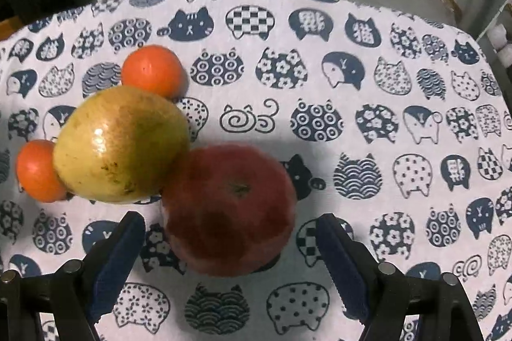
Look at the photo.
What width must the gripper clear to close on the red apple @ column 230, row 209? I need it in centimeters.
6.2 cm
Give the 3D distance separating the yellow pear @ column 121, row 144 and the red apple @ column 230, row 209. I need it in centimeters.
5.9 cm
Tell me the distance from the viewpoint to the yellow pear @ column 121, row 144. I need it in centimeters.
11.1 cm
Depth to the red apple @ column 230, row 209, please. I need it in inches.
4.0 in
